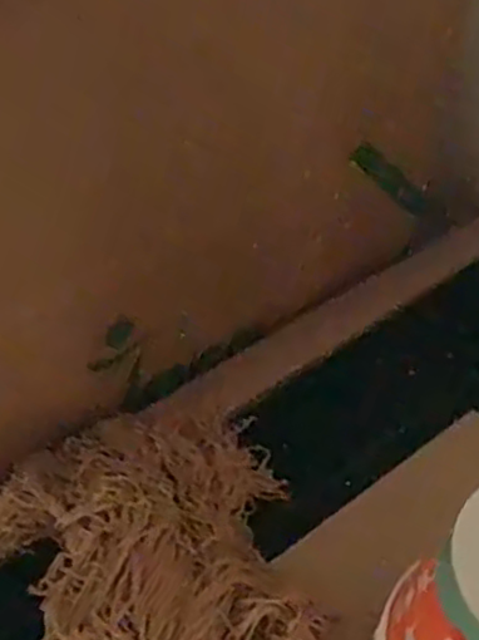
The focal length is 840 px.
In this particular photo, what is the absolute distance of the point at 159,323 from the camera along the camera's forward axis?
75.0 centimetres

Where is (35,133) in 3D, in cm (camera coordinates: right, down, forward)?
(-13.5, -12.1, 57.7)

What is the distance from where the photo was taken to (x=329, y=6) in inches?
29.04

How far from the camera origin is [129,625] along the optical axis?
22.83 inches

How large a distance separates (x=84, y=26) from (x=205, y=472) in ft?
1.158

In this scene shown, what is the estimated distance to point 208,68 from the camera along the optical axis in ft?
2.251

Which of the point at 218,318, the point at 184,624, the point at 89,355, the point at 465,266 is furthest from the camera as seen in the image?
the point at 465,266

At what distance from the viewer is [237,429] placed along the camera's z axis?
76.6 cm

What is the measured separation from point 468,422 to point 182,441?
0.876 ft

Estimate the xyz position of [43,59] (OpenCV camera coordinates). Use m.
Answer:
(-0.125, -0.163, 0.559)

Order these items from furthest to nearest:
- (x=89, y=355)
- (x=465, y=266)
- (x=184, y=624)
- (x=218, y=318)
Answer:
(x=465, y=266)
(x=218, y=318)
(x=89, y=355)
(x=184, y=624)

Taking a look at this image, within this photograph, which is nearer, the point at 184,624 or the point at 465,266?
the point at 184,624

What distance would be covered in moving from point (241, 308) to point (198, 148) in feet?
0.520

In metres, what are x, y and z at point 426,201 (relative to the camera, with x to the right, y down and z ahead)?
(0.189, -0.117, 0.868)

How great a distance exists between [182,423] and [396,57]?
384mm

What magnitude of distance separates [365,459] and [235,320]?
184 mm

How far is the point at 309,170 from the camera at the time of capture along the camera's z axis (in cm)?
80.4

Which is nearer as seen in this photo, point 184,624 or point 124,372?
point 184,624

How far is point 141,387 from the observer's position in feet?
2.486

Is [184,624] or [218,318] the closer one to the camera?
[184,624]

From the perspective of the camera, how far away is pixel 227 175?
2.487ft

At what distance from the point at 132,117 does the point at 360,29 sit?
0.783ft

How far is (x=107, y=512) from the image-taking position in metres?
0.628
